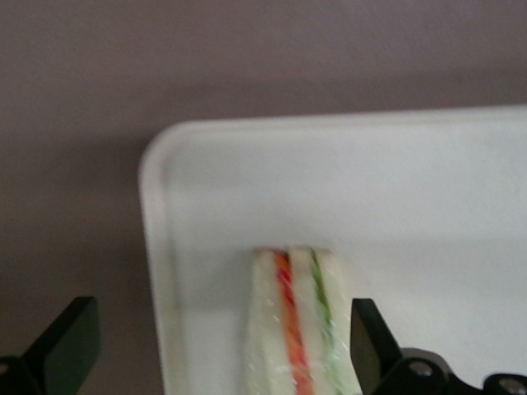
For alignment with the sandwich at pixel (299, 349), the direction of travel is right.
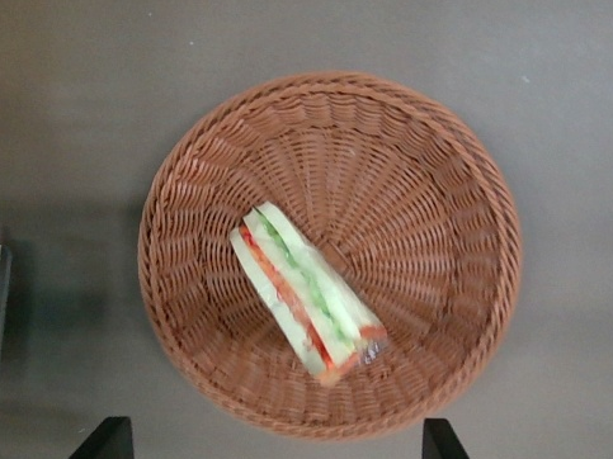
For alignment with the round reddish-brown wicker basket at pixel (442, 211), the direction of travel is right.
